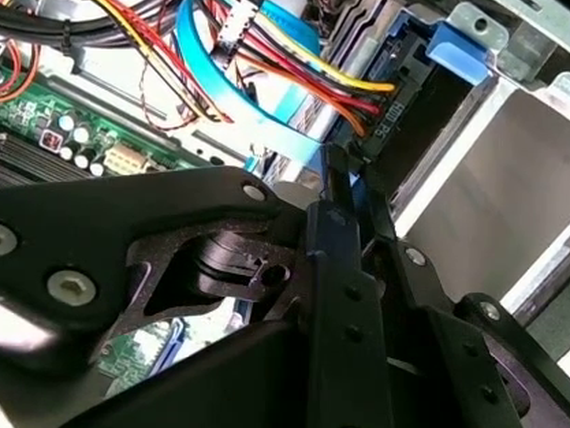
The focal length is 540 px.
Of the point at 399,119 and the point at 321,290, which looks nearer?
the point at 321,290

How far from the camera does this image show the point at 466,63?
5.54 inches

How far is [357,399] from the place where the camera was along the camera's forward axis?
0.071 meters

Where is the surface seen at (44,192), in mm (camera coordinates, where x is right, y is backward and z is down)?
(-37, -84, -3)

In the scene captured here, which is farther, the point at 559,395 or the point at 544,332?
the point at 544,332

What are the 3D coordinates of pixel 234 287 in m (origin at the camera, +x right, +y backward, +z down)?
(-0.010, -0.114, 0.015)

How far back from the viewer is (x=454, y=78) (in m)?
0.150

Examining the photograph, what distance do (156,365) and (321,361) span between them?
32.5 centimetres

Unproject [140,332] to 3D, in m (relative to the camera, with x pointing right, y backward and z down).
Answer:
(-0.097, -0.367, 0.080)

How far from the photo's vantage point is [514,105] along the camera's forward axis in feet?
0.873

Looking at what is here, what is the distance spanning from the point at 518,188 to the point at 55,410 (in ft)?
0.688

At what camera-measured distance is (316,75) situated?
152 mm

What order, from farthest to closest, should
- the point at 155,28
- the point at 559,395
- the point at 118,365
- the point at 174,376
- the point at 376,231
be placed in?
the point at 118,365 > the point at 155,28 > the point at 376,231 > the point at 559,395 > the point at 174,376

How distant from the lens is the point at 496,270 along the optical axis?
0.215 meters

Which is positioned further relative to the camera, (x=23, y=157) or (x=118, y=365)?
(x=118, y=365)

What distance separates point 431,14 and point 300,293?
92 mm

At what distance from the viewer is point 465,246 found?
0.824 ft

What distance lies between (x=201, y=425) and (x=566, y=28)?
0.125 metres

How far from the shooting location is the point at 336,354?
0.254 ft

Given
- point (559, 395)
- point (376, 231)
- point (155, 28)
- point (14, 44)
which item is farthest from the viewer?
point (14, 44)

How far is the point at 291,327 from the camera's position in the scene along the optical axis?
0.091 m

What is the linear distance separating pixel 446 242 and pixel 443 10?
15.1 centimetres
